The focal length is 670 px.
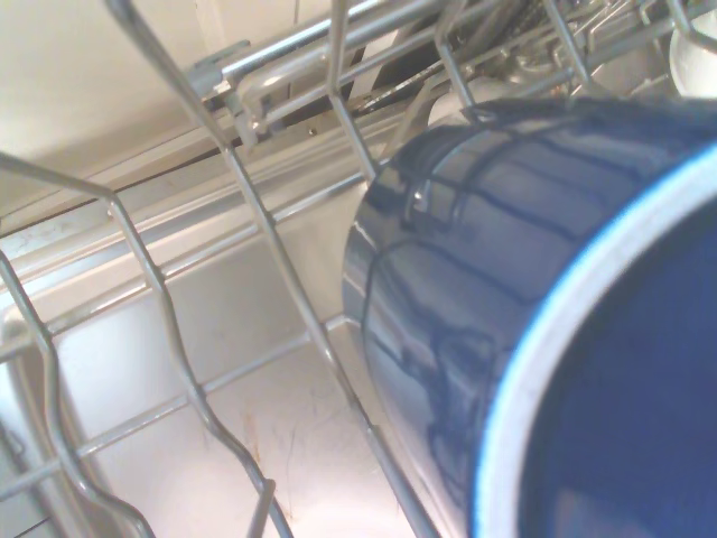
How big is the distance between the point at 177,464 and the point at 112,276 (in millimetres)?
136

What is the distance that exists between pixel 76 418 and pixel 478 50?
0.374 m

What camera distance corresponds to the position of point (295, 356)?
489mm

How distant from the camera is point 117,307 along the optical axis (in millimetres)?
455

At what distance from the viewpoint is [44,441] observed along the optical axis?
1.354 ft

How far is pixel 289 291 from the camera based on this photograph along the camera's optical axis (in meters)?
0.490

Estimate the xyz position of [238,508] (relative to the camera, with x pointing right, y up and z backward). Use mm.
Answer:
(-91, -165, -474)

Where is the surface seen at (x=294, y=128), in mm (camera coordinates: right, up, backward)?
(-56, 110, -513)

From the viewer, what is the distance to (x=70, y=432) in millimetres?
439

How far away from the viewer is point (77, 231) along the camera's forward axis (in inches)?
17.71

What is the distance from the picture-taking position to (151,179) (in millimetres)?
478

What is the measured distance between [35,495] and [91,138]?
24.5 centimetres

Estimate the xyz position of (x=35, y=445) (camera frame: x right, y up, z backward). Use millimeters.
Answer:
(-200, -104, -408)

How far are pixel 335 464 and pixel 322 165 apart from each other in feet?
0.725

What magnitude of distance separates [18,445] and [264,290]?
0.181 m

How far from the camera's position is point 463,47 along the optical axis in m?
0.486

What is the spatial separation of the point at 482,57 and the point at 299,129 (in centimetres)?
14.7

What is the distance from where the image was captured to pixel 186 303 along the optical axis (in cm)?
47.3
